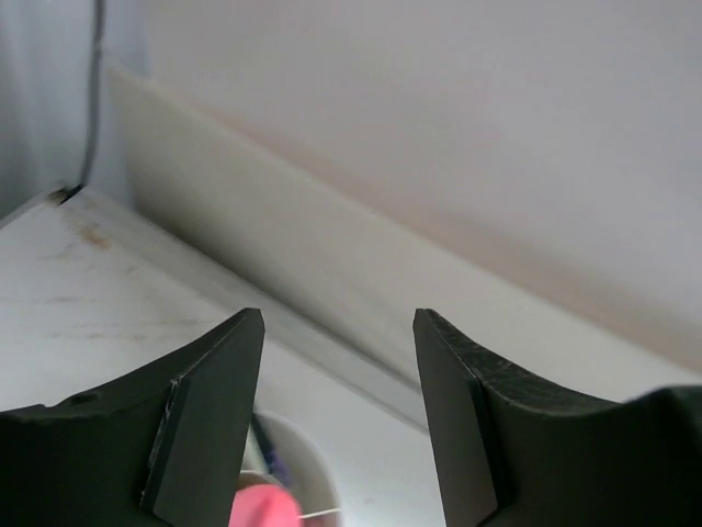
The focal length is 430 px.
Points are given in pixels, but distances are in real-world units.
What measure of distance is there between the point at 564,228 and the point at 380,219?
0.444 ft

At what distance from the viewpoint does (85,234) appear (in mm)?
398

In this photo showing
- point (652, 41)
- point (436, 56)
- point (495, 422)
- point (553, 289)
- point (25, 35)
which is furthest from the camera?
point (25, 35)

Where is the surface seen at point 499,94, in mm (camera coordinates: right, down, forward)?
(88, -106, 259)

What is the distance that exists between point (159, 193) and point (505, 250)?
1.195ft

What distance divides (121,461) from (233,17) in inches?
12.42

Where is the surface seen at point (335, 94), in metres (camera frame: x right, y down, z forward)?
(-0.013, -0.124, 0.303)

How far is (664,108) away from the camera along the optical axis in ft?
0.749

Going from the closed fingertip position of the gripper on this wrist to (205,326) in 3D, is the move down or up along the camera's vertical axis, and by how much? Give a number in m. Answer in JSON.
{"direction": "down", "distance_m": 0.038}

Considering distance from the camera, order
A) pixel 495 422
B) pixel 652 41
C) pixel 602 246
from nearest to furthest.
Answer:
pixel 495 422
pixel 652 41
pixel 602 246

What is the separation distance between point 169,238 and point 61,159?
0.796 ft

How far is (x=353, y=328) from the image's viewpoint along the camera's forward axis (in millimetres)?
471

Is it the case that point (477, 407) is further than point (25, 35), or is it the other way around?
point (25, 35)

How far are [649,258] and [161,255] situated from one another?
1.384 ft

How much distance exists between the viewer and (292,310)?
0.489 meters

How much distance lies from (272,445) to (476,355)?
245 mm

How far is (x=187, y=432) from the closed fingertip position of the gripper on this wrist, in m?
0.074

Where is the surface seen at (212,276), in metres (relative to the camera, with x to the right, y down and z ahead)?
(-0.150, 0.007, 0.454)

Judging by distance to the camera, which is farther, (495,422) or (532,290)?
(532,290)

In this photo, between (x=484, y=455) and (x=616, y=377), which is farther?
(x=616, y=377)

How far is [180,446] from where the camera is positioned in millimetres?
79

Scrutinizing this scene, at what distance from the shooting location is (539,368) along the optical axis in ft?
1.271

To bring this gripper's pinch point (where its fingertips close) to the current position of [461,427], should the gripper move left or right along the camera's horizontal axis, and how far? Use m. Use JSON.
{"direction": "right", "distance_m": 0.027}

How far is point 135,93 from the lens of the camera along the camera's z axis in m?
0.382

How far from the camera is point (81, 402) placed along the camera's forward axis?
0.071m

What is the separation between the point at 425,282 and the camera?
373mm

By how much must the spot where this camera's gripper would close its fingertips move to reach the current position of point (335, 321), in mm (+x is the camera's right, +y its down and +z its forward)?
(-15, 41, 327)
